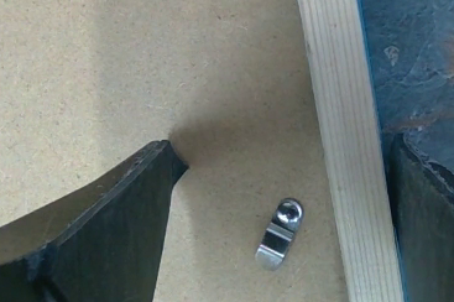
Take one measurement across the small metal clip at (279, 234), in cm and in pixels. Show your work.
Actual size ~ 2.3 cm
Opposite edges: (264, 267), (296, 199)
Size in pixels = sqrt((296 - 264)**2 + (267 - 199)**2) = 75 px
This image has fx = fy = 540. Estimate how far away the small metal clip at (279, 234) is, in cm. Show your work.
Distance from the camera = focal length * actual size / size in pixels = 540 * 2.3 / 75 = 16.6 cm
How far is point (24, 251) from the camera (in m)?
0.07
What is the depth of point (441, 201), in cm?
9.8
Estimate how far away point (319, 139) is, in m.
0.15
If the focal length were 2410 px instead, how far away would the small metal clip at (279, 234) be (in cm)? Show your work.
Distance from the camera = focal length * actual size / size in pixels = 2410 * 2.3 / 75 = 73.9 cm
